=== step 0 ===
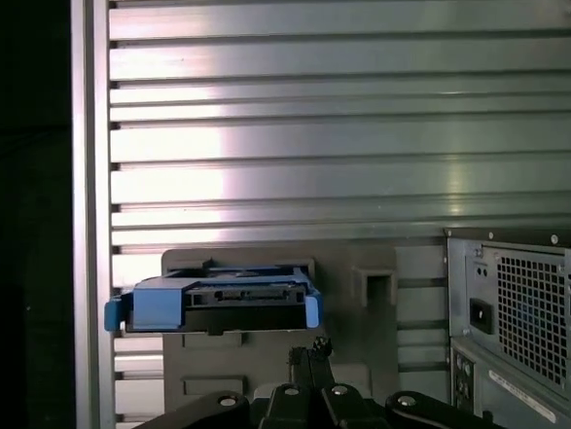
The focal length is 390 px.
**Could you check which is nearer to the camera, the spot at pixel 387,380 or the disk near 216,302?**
disk near 216,302

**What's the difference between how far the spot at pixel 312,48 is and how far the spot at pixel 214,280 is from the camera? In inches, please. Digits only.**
4.7

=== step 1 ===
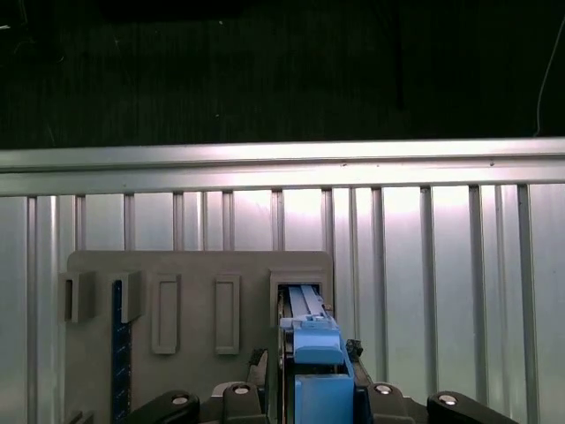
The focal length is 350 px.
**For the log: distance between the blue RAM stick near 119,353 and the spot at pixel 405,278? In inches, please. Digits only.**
8.8

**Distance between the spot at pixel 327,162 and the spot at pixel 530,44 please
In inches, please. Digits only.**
48.9

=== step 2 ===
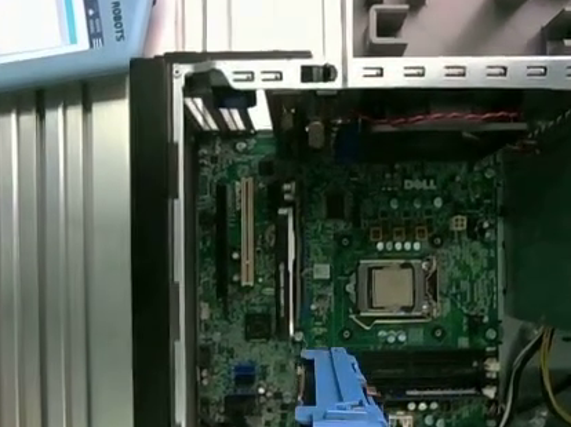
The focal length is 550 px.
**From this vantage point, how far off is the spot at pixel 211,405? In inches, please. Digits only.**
16.9

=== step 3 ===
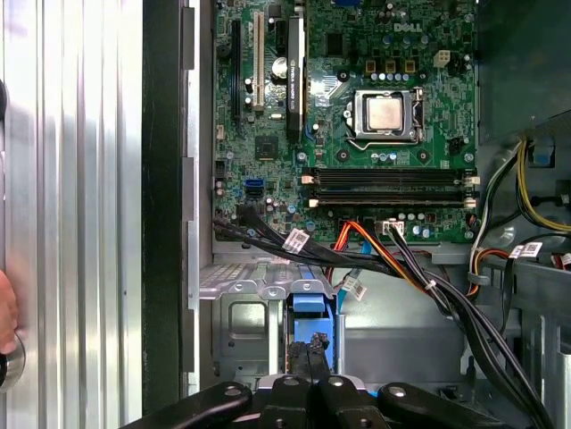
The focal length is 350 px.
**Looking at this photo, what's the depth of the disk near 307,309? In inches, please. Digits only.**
7.4

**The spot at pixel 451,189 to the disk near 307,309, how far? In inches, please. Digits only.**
8.3

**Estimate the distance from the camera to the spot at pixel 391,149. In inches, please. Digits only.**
13.0

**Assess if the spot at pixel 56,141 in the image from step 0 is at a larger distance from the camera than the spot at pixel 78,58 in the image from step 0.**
yes

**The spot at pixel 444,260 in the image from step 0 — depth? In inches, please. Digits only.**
14.3

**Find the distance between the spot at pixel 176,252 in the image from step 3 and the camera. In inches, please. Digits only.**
6.7

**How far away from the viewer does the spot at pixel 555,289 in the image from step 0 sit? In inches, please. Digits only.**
8.8

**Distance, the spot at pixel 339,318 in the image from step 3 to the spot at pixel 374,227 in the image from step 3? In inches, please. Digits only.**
4.8

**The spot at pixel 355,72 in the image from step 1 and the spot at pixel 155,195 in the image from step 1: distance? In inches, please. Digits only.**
39.0

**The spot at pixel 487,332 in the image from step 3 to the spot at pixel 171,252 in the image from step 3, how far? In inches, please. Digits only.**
8.9

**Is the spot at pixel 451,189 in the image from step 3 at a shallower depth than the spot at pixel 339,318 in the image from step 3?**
no

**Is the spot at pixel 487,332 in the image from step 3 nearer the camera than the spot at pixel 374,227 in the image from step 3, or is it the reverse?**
spot at pixel 487,332 in the image from step 3

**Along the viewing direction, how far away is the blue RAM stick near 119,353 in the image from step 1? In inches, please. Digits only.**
9.8

